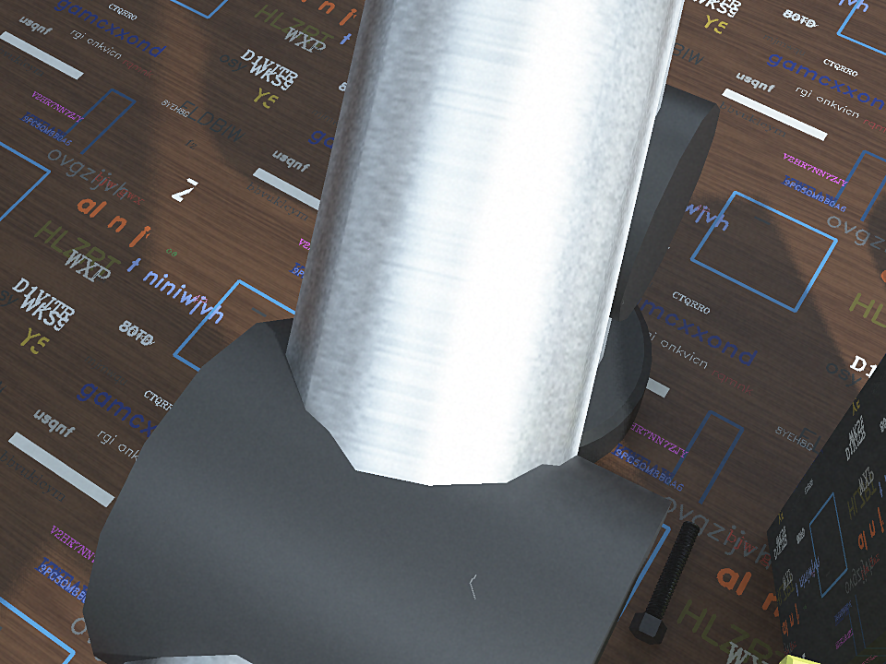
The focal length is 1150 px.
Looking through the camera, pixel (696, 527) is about 49.9 centimeters away.
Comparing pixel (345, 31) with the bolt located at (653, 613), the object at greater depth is pixel (345, 31).
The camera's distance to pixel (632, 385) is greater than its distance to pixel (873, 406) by 12.7 centimeters.
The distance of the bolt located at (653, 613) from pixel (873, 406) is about 14.8 centimeters.
